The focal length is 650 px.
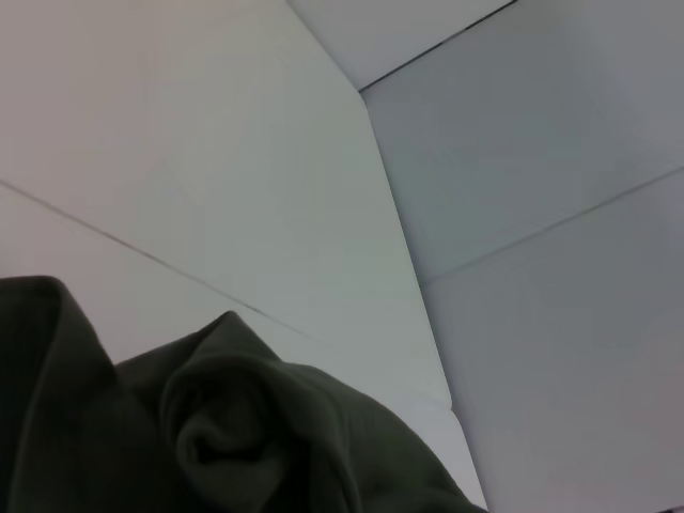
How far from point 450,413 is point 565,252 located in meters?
0.273

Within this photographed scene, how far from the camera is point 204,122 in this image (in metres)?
0.573

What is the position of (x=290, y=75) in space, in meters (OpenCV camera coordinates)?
(-0.058, -0.242, 0.850)

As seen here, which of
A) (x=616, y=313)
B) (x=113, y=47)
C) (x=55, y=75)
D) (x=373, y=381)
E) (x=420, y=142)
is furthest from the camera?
(x=420, y=142)

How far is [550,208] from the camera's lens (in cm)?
93.5

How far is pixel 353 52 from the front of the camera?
1088mm

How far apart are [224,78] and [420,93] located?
1.727 ft

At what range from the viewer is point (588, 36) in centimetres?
99.0

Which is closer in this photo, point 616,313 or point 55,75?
point 55,75

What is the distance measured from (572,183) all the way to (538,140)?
9.0 cm

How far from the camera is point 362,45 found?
1079mm

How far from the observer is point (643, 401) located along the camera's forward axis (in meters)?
0.797

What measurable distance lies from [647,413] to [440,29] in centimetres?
66.7

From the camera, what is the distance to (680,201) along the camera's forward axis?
854 millimetres

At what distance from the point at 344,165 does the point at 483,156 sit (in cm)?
24.6

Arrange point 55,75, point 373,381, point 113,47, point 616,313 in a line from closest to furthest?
point 55,75 → point 113,47 → point 373,381 → point 616,313

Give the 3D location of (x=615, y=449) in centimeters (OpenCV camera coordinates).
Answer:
(33.8, 22.8, 79.5)

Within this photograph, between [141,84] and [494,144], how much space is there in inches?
25.35

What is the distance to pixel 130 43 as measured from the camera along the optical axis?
51.8 cm

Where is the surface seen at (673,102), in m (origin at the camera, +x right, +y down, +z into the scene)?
(0.463, -0.218, 0.899)

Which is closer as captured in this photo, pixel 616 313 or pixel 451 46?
pixel 616 313

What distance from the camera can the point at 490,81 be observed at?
1.047m

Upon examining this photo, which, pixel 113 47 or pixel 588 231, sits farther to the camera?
pixel 588 231
